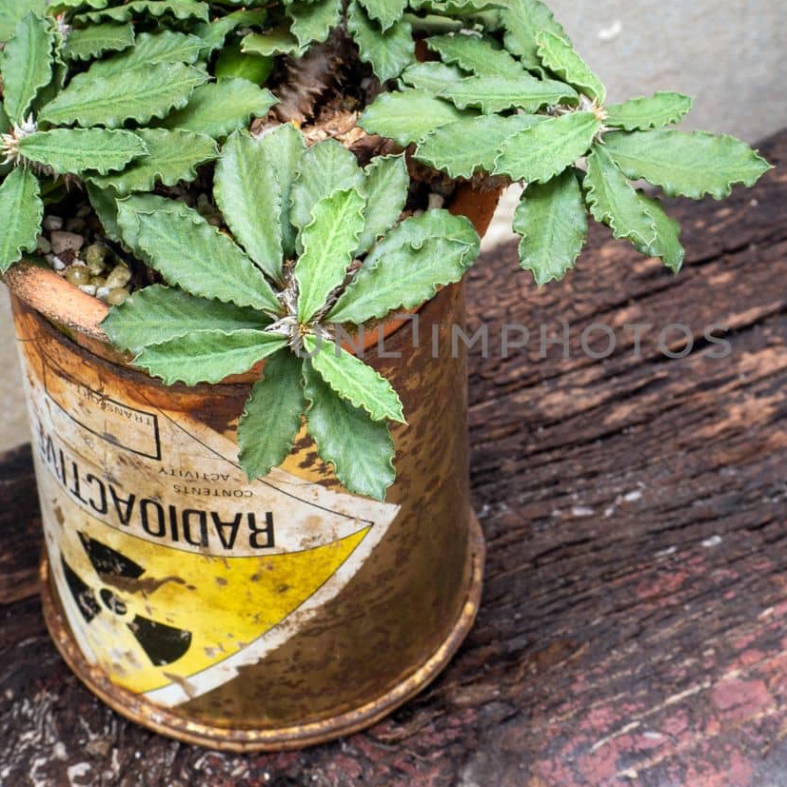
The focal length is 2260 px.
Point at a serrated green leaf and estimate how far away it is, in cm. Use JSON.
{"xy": [685, 161], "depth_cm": 48.0}
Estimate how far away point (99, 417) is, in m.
0.481
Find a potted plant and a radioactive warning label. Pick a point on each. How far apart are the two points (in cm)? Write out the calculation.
Potted plant: at (269, 294), depth ≈ 45.8 cm
Radioactive warning label: at (178, 539), depth ≈ 49.7 cm
Offset across the image ≈ 5.8 cm
Depth offset = 49.7 - 45.8 = 3.9 cm
Straight-line distance = √(offset across the image² + depth offset²) = √(5.8² + 3.9²) = 7.0 cm
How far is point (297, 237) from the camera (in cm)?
47.0
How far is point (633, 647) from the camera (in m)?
0.573
